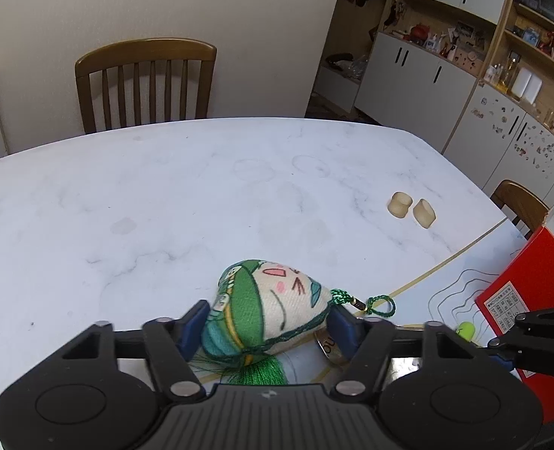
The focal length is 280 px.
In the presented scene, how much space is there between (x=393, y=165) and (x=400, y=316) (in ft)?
0.834

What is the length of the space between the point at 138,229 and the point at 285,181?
6.00 inches

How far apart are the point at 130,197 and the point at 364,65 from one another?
8.859 feet

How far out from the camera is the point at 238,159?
0.982 feet

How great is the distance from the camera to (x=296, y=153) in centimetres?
33.5

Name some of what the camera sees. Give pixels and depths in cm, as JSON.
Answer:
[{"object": "green-and-cream stuffed charm", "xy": [268, 304], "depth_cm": 11.9}, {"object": "white marble-look table", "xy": [121, 198], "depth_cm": 22.2}]

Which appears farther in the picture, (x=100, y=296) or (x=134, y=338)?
(x=100, y=296)

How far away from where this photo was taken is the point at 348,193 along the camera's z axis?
0.300 meters

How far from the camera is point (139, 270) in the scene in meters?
0.178

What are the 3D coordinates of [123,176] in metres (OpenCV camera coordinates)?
(-0.148, -0.049, 0.243)

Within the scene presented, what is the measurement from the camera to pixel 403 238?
267mm

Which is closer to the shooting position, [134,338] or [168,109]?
[134,338]

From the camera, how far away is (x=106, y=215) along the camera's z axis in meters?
0.205

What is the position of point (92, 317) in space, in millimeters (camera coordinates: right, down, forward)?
(-117, 58, 145)

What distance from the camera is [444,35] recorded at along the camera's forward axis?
1691mm

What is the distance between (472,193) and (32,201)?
2.023ft

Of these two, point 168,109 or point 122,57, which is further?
point 168,109

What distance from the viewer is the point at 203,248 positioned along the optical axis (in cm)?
20.5
